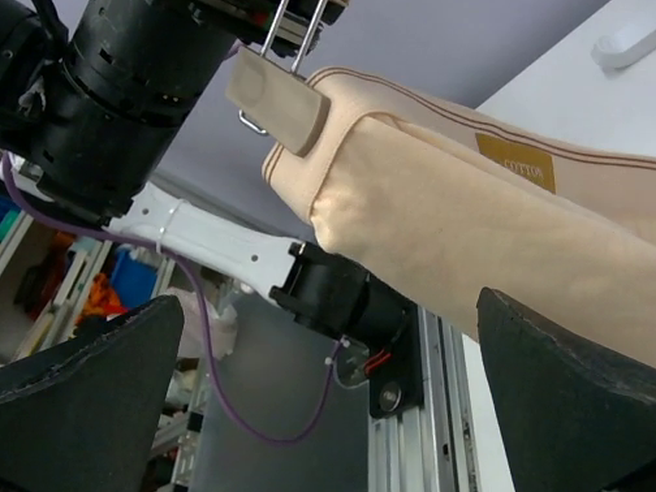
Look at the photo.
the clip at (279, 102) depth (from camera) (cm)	16.5
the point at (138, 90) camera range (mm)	211
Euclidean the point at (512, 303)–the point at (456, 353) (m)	0.378
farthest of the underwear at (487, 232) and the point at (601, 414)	underwear at (487, 232)
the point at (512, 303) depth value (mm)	124
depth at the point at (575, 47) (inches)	21.1
